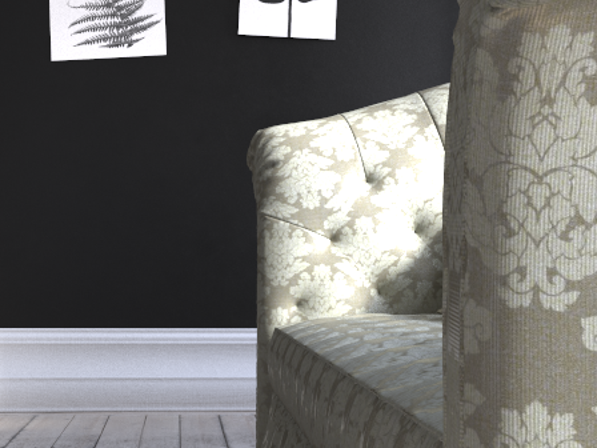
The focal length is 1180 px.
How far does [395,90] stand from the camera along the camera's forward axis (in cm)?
491

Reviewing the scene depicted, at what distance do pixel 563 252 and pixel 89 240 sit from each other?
415cm

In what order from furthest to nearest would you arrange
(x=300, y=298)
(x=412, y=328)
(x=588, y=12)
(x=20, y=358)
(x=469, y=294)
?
(x=20, y=358)
(x=300, y=298)
(x=412, y=328)
(x=469, y=294)
(x=588, y=12)

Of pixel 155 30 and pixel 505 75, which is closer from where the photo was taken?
pixel 505 75

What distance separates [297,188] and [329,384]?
4.55 ft

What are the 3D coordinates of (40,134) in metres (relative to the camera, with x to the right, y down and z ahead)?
(-1.04, -0.36, 4.75)

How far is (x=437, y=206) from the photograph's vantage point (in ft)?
9.77

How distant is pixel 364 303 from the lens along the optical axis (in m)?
2.93

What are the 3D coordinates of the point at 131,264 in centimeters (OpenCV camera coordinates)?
(-67, 16, 477)

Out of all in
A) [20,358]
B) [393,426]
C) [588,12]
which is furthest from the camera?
[20,358]

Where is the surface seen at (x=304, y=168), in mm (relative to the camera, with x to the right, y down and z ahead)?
(15, -141, 2993)

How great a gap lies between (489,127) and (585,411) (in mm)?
185

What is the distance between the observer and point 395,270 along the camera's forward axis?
295 centimetres

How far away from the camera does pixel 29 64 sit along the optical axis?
4761mm

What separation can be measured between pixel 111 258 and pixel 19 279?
372 millimetres

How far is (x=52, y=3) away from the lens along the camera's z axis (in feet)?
15.7

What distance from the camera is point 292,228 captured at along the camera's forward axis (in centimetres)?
295

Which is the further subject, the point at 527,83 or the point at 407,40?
the point at 407,40

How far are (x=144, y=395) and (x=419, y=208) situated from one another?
208 cm

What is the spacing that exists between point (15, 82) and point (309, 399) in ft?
10.8

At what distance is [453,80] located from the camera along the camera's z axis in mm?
811

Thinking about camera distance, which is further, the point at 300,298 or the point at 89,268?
the point at 89,268

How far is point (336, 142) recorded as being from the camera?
3.04 m
